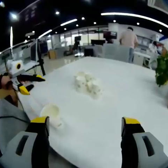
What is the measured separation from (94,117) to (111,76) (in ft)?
1.326

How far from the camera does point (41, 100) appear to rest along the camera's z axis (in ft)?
1.276

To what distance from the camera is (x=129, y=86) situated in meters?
0.444

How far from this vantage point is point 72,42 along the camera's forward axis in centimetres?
548.3

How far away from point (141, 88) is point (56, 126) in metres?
0.563

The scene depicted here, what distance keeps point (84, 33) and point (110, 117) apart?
20.464 feet

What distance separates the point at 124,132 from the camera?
75 millimetres

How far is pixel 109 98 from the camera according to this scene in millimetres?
378

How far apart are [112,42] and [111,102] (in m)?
3.084

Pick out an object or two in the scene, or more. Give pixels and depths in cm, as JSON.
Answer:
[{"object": "single cup", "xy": [51, 113], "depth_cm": 22.7}]

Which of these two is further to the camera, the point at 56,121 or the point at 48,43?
the point at 48,43

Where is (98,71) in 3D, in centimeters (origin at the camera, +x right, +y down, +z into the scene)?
(13.8, -11.2, 67.7)

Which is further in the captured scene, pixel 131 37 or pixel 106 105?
pixel 131 37

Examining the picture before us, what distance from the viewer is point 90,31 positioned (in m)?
4.685

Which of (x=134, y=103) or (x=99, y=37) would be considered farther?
(x=99, y=37)

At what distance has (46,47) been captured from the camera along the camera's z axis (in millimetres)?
5070

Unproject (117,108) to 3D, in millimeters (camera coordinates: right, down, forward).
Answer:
(159, 114, 316)

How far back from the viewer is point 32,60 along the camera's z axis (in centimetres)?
70.7
